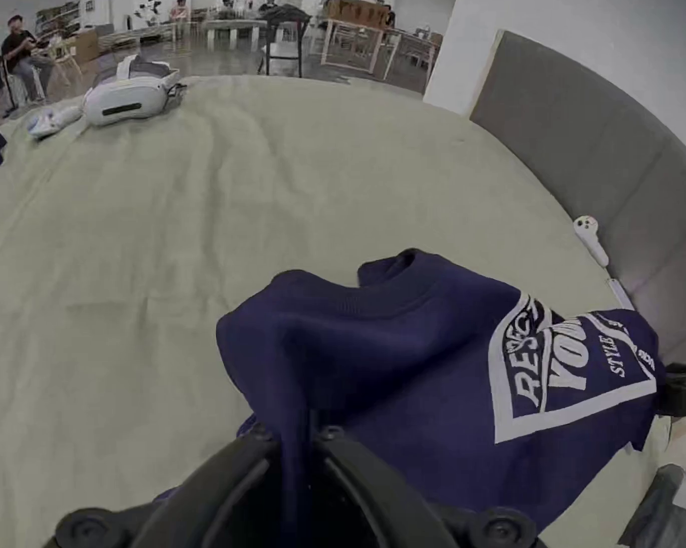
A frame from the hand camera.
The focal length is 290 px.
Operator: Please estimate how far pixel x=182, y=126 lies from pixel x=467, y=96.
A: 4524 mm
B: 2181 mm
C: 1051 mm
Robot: C
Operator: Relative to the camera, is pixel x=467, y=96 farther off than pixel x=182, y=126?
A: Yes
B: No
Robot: A
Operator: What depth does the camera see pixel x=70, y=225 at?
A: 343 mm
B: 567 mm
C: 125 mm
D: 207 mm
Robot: D
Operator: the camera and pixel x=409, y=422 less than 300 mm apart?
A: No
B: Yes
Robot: B
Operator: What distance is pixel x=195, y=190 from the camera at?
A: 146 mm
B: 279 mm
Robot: B
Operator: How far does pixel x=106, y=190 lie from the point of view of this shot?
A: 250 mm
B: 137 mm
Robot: A
